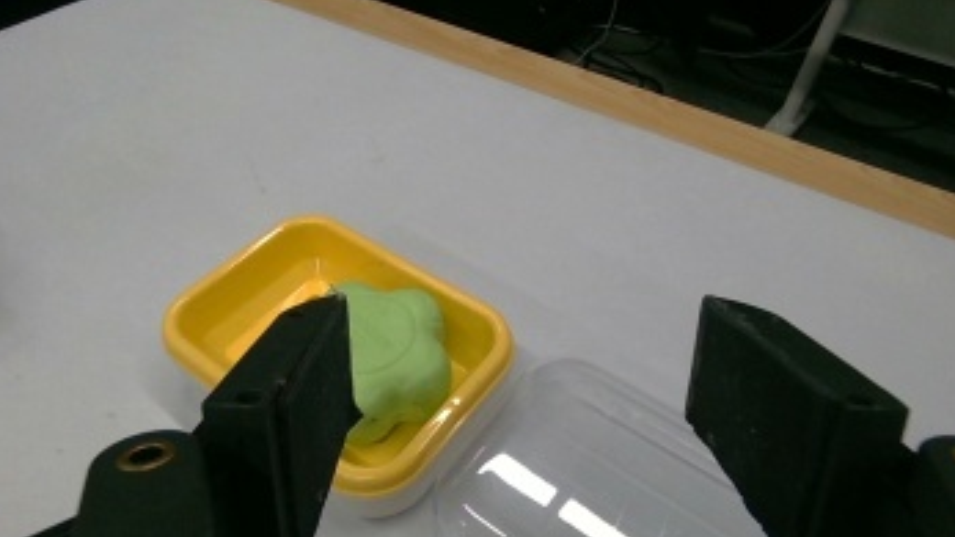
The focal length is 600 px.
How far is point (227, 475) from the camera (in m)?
0.07
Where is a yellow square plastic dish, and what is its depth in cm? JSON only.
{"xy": [309, 254], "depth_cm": 28.8}
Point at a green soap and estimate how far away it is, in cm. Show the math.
Position in the image: (394, 318)
Opposite edges: (391, 293), (400, 422)
Apparent size = sqrt((400 - 391)**2 + (422 - 293)**2) = 129 px
Real size ~ 5.0 cm
Depth = focal length * real size / apparent size = 600 * 5.0 / 129 = 23.3 cm
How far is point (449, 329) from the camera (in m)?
0.25
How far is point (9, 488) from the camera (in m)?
0.23
